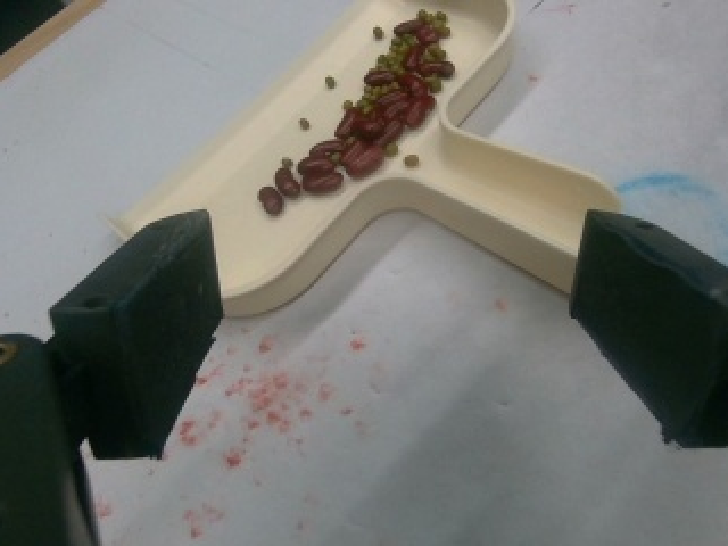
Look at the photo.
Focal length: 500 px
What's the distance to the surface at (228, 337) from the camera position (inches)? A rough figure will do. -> 7 in or so.
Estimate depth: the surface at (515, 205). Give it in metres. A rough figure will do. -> 0.17 m, roughly.
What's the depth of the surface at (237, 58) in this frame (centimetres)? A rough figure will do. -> About 26 cm from the camera.
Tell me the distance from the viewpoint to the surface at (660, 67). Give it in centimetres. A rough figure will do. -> 18 cm, roughly.
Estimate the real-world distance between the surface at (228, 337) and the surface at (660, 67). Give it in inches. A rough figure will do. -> Close to 7 in.
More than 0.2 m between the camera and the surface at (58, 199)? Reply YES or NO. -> YES
